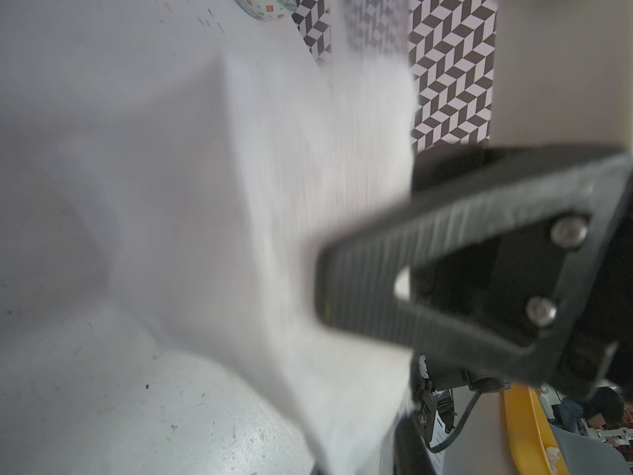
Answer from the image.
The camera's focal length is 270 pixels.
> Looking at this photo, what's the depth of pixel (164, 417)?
0.18 m
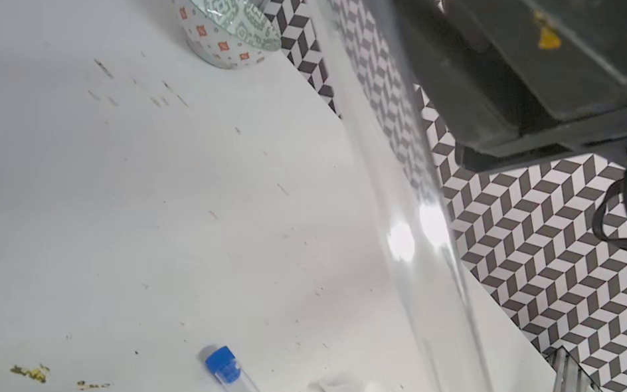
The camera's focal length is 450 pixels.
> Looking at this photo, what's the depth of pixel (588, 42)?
0.08 m
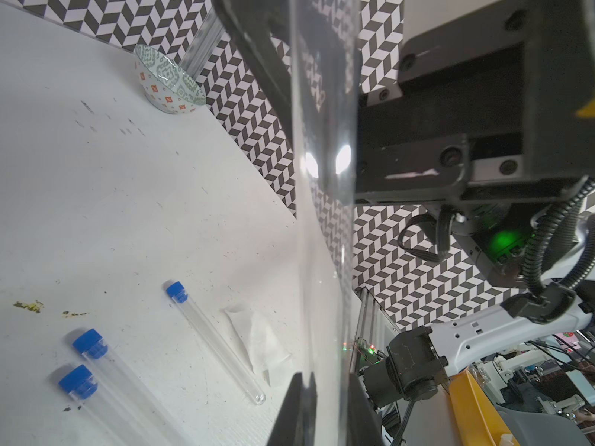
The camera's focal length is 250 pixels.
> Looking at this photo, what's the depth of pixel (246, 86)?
0.67 m
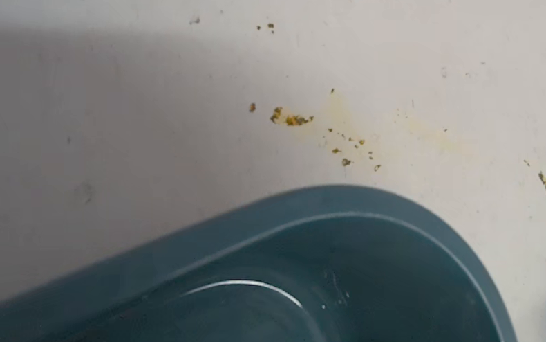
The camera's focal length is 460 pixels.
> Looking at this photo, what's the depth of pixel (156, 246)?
0.08 m
